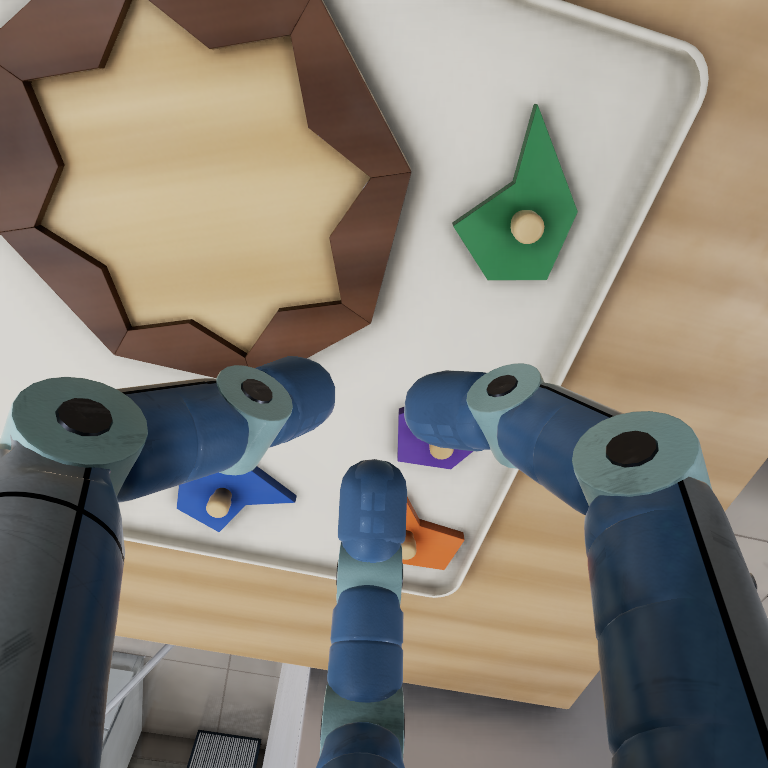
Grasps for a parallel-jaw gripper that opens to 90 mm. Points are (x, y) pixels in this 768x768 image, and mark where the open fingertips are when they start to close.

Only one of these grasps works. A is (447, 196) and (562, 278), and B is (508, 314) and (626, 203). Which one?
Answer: A

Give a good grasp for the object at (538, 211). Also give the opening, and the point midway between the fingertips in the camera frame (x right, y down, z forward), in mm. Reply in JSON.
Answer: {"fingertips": [[467, 282], [580, 156]], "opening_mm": 82, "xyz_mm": [72, -85, 274]}

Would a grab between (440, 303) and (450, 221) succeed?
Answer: No

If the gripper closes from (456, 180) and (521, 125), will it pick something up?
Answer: No

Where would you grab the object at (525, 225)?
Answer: [[493, 245], [555, 196]]

